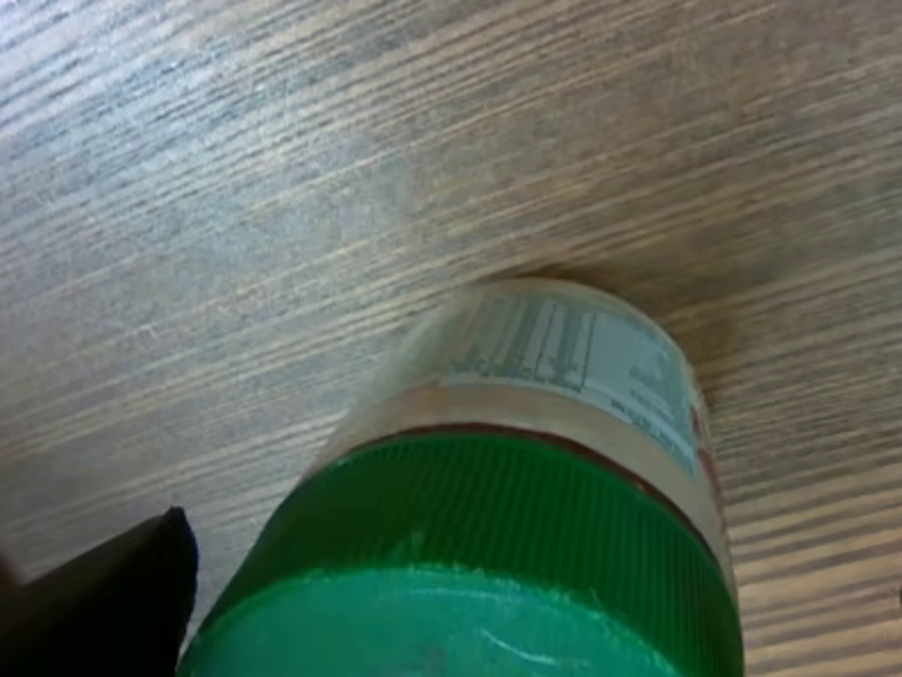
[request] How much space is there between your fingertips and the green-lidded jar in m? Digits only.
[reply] 0.035
